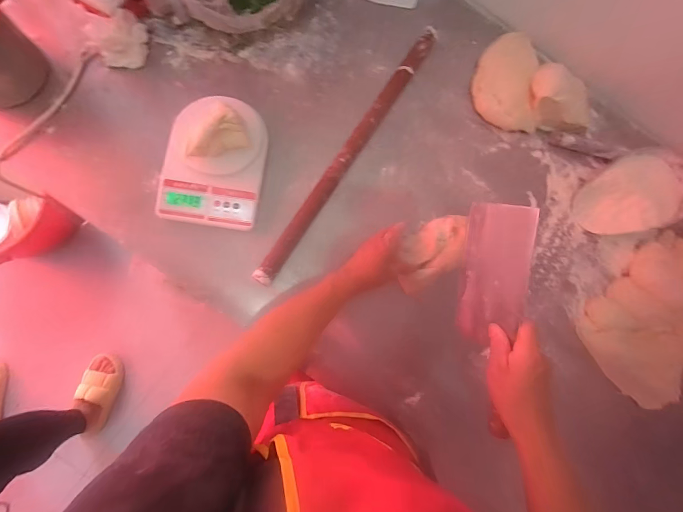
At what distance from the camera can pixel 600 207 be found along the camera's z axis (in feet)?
1.972

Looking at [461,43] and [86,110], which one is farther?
[461,43]

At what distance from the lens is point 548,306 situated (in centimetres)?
58.7

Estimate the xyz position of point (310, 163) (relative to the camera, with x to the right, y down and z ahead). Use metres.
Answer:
(-0.054, -0.161, 0.554)

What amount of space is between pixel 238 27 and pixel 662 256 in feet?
2.832

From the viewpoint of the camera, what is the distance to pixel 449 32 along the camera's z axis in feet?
2.012

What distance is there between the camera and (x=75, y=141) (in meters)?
0.528

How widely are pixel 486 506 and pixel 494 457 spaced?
6.8 centimetres

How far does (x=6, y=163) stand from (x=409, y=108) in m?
0.685

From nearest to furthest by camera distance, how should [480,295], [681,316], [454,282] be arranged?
[480,295] → [454,282] → [681,316]

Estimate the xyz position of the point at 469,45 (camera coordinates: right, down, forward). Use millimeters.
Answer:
(250, -412, 619)

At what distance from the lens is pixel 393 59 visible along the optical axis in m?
0.596

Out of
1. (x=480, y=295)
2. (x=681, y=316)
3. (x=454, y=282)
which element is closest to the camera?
(x=480, y=295)

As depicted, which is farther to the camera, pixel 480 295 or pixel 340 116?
pixel 340 116

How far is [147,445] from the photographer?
20.7 centimetres

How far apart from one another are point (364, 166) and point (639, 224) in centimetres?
51.2

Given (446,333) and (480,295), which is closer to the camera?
(480,295)

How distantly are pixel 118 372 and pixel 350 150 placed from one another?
3.747 ft

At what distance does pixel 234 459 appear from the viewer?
0.739 ft

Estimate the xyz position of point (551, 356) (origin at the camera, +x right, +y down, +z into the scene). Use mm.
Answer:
(375, 179, 566)

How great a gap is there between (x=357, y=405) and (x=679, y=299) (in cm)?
62.0

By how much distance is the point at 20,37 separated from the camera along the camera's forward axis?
505 millimetres

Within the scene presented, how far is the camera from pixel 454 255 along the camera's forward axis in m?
0.509
